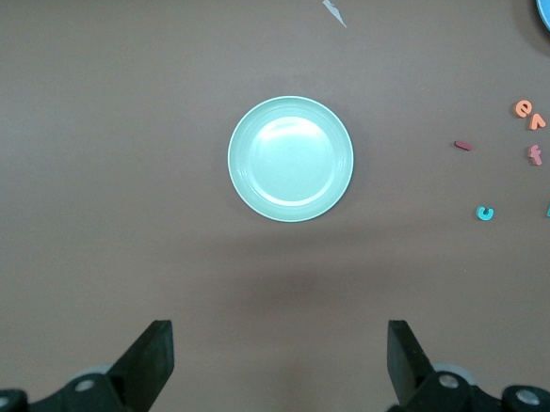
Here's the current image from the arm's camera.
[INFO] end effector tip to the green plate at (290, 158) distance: 0.442m
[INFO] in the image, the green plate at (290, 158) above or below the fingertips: above
